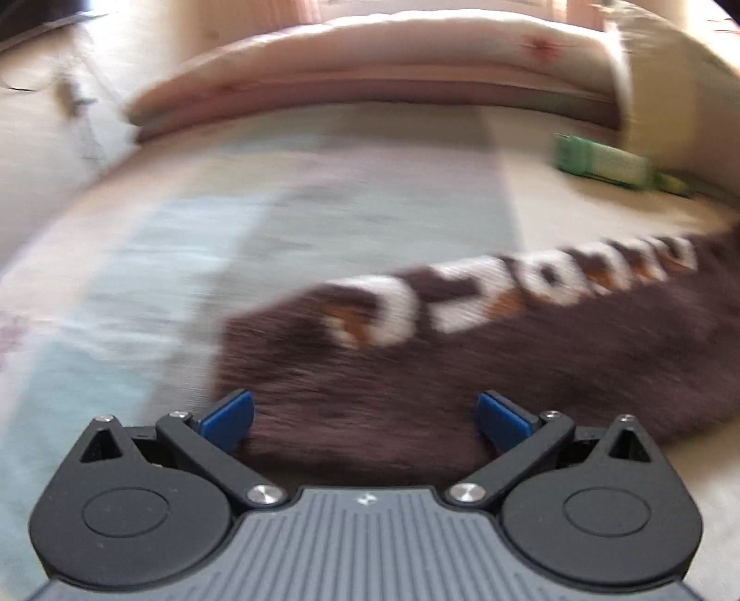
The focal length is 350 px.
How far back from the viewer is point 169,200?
38.2cm

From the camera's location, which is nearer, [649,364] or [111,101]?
[649,364]

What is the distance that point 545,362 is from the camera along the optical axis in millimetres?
159

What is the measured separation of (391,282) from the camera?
20.3cm

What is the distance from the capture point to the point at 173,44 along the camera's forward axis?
1.203 m

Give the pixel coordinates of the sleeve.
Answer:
(416, 370)

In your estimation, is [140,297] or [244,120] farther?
[244,120]

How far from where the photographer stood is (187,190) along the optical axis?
395 millimetres

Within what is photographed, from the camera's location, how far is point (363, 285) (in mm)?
202

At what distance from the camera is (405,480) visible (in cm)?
13.0

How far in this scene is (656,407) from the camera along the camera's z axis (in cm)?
12.9

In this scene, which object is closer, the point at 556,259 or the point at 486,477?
the point at 486,477

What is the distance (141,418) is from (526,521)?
0.687 ft

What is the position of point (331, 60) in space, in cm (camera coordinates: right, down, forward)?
(-6.6, -48.8, 53.9)

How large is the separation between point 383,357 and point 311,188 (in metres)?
0.234

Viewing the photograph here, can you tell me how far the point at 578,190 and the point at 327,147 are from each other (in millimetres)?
317

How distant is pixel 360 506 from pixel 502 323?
0.146m

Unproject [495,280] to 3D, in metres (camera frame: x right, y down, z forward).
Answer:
(0.078, -0.019, 0.199)
